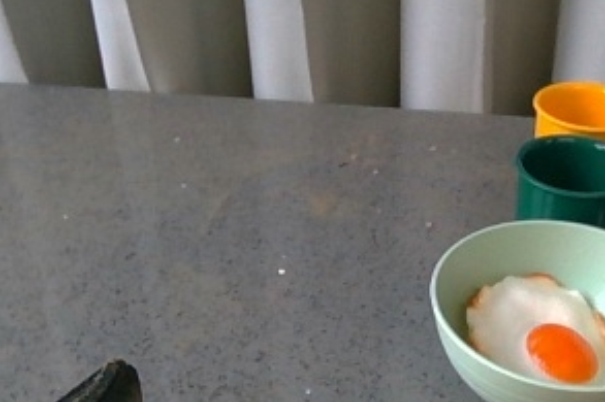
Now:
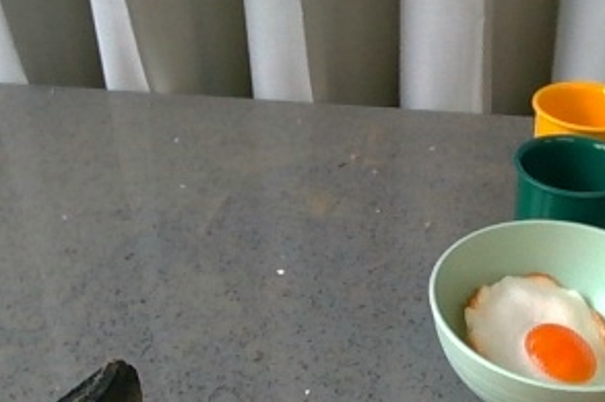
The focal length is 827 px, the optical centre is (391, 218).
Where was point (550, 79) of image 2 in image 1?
[551, 79]
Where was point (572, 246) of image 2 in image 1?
[574, 246]
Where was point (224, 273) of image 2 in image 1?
[224, 272]
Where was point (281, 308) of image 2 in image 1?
[282, 307]
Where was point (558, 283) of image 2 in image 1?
[559, 283]
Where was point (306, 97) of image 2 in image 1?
[307, 97]
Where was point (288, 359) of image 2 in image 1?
[288, 359]
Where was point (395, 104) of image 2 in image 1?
[396, 104]
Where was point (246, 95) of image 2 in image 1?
[247, 95]
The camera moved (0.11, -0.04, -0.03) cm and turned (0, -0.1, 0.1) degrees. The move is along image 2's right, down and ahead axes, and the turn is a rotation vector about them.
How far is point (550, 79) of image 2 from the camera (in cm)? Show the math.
Match in image 1: (551, 79)
Lens distortion: small
With the camera's turn undone = (551, 79) rotated by (0, 0.1, -0.1) degrees = (552, 79)
Disparity in x = 552 - 550 = 2 px, too small to triangulate
Depth by eye ≈ 71.2 cm
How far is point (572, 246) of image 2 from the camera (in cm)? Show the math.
Match in image 1: (574, 246)
Lens distortion: small
With the camera's turn undone = (574, 246) rotated by (0, 0.1, -0.1) degrees = (576, 246)
Disparity in x = 576 - 572 = 4 px, too small to triangulate
Depth by eye ≈ 45.3 cm
